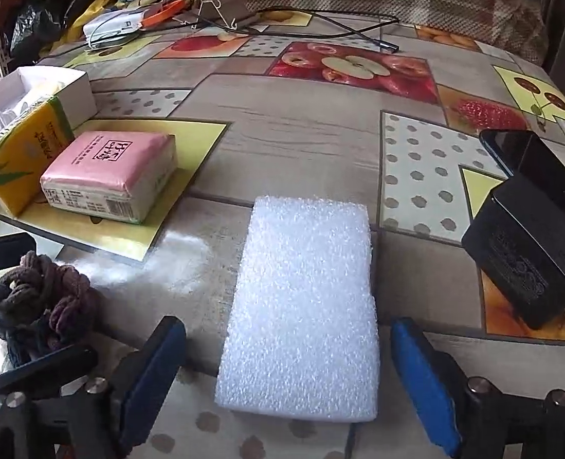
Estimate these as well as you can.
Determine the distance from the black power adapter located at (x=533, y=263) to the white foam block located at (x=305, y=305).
The distance is about 10.0 centimetres.
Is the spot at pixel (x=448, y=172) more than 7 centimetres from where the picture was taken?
Yes
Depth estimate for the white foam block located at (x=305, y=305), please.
10.4 centimetres, roughly.
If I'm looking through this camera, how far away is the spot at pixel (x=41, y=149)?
16.0 centimetres, roughly.
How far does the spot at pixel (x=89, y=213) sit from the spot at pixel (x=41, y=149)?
Around 7.0 centimetres.
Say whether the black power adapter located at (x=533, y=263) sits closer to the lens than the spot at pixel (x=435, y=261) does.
Yes
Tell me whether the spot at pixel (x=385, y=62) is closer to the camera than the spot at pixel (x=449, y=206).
No
